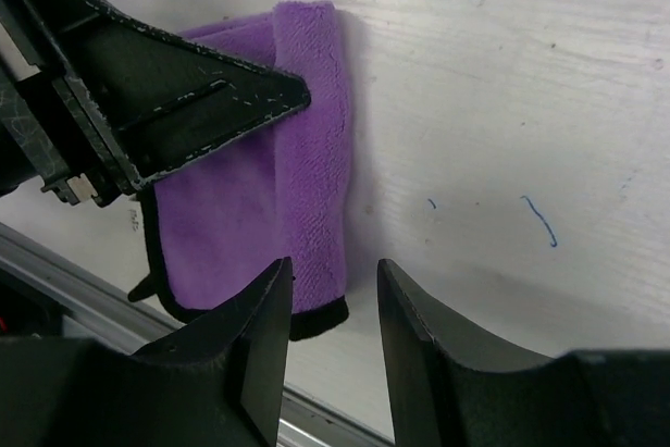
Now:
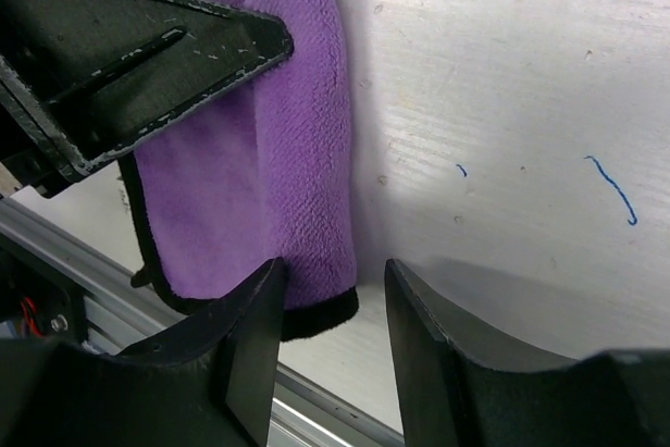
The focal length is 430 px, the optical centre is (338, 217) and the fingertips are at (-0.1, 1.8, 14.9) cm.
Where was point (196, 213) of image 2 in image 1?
[206, 232]
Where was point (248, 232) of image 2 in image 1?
[254, 248]
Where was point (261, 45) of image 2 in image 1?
[286, 97]
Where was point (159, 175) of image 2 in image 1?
[174, 198]
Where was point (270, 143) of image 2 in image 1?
[289, 170]
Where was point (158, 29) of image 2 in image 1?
[207, 79]
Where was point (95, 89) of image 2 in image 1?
[151, 122]
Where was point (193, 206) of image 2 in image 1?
[204, 225]
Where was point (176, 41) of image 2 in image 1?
[220, 89]
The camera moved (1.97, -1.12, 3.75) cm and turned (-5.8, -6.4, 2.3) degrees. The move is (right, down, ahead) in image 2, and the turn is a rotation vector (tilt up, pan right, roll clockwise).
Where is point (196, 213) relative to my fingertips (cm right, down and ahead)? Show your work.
Same point in image 1: (206, 232)
Lens distortion: small
With the camera's turn undone = (206, 232) rotated by (5.8, 6.4, -2.3) degrees = (257, 193)
Shift in x = 257 - 196 = 61 px
Pixels from centre = 257 - 338 = -81 px
Depth = (focal length * move right - pixels from centre * move ahead) / shift = (430 * 1.97 - (-81) * 3.75) / 61 = (847.1 - (-303.75)) / 61 = 1150.85 / 61 = 18.9 cm
Right of the camera = (x - centre x) * depth / focal length = (196 - 338) * 18.9 / 430 = -6.2 cm
Down from the camera = (y - centre y) * depth / focal length = (213 - 217) * 18.9 / 430 = -0.2 cm
From the fingertips = (right, down, depth) - fingertips = (-6.2, -0.2, 18.9) - (-0.1, 1.8, 14.9) = (-6.1, -2.0, 4.0) cm
Would the fingertips close on that exact spot? no
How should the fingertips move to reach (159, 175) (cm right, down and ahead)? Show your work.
Same point in image 1: (174, 198)
Lens distortion: small
With the camera's turn undone = (174, 198) rotated by (5.8, 6.4, -2.3) degrees = (224, 161)
Shift in x = 224 - 159 = 65 px
Pixels from centre = 224 - 338 = -114 px
Depth = (focal length * move right - pixels from centre * move ahead) / shift = (430 * 1.97 - (-114) * 3.75) / 65 = (847.1 - (-427.5)) / 65 = 1274.6 / 65 = 19.6 cm
Right of the camera = (x - centre x) * depth / focal length = (159 - 338) * 19.6 / 430 = -8.2 cm
Down from the camera = (y - centre y) * depth / focal length = (175 - 217) * 19.6 / 430 = -1.9 cm
From the fingertips = (right, down, depth) - fingertips = (-8.2, -1.9, 19.6) - (-0.1, 1.8, 14.9) = (-8.1, -3.7, 4.7) cm
Would the fingertips close on that exact spot? no
